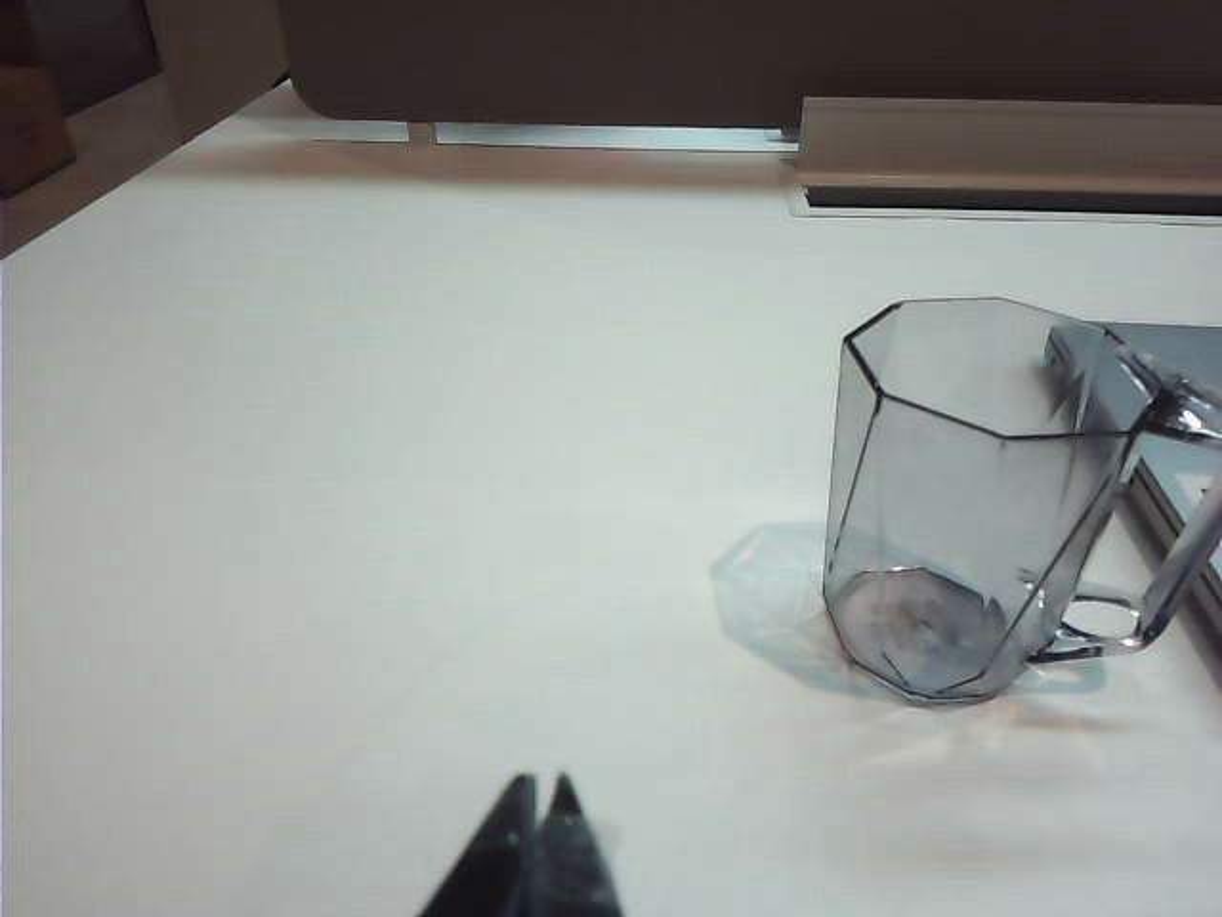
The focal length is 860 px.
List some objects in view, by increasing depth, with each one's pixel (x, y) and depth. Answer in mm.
- clear glass mug: [984, 449], 217 mm
- brown cardboard box: [35, 142], 2840 mm

